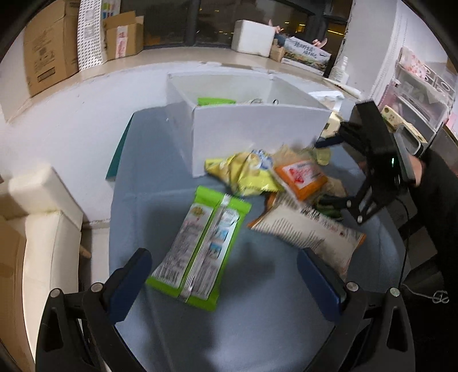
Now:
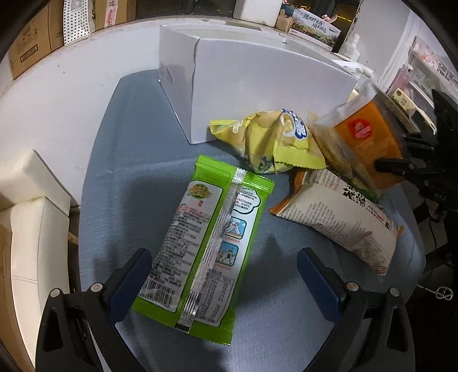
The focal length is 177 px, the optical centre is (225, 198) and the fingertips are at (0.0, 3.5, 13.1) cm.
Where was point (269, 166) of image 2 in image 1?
[244, 191]
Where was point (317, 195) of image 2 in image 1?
[281, 212]
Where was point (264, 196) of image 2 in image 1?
[242, 214]
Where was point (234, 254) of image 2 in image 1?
[218, 251]
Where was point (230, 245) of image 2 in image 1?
[216, 246]
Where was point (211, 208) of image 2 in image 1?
[204, 222]
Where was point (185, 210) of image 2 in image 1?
[188, 223]
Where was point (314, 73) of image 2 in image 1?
[288, 116]
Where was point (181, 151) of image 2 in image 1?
[185, 182]
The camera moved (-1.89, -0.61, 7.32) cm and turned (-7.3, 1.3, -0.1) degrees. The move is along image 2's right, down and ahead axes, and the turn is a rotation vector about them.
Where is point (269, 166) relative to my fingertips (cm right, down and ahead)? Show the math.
In image 1: (244, 191)
Lens distortion: small
With the camera's turn undone = (244, 191) rotated by (7.3, -1.3, 0.1) degrees = (240, 168)
Shift in x = 240 − 269 = -29 px
Pixels from centre = 240 − 225 = 15 px
Depth = (focal length × move right − pixels from centre × move ahead) ÷ shift = (177 × (-1.89) − 15 × 7.32) ÷ (-29) = (-334.53 − 109.8) ÷ (-29) = -444.33 ÷ (-29) = 15.3 cm
Right of the camera = (x − centre x) × depth ÷ focal length = (269 − 225) × 15.3 ÷ 177 = 3.8 cm
Down from the camera = (y − centre y) × depth ÷ focal length = (166 − 198) × 15.3 ÷ 177 = -2.8 cm
Offset = (right, down, depth) − fingertips = (3.8, -2.8, 15.3) − (0.0, 3.5, 13.1) = (3.8, -6.3, 2.2) cm
Between the fingers? no
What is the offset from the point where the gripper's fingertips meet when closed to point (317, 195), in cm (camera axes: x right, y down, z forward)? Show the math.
In image 1: (281, 212)
Lens distortion: too large to triangulate
Depth ≈ 14.3 cm
Right of the camera ≈ 8.1 cm
Down from the camera ≈ -0.3 cm
Offset = (right, down, depth) − fingertips = (8.1, -0.3, 14.3) − (0.0, 3.5, 13.1) = (8.1, -3.8, 1.2) cm
Between the fingers? no
